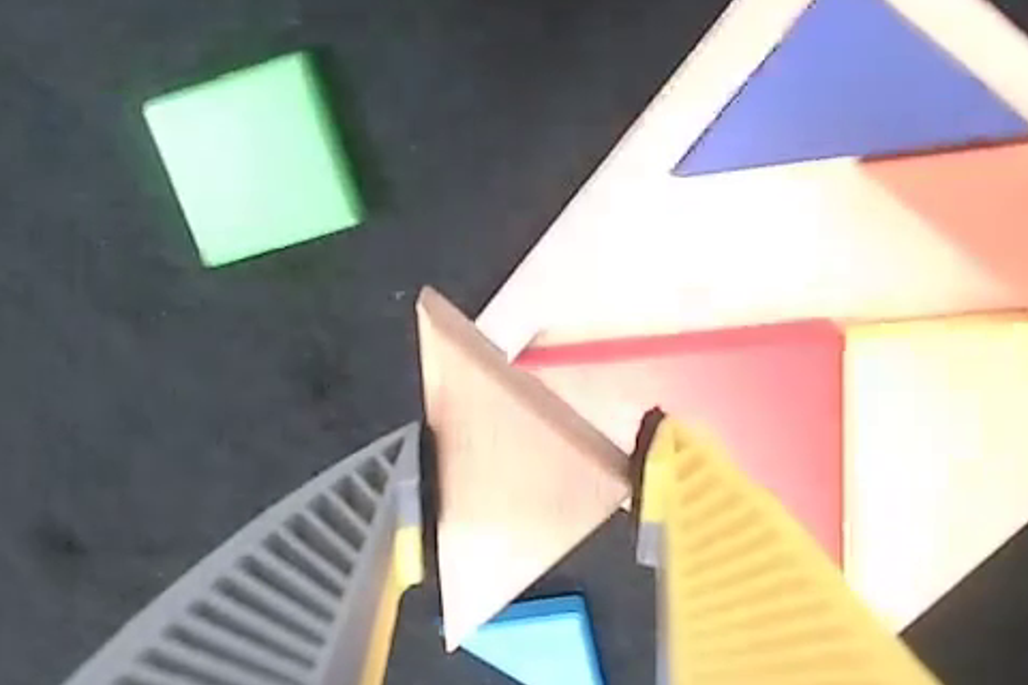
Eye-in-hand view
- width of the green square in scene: 3.6 cm
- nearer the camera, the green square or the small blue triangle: the green square
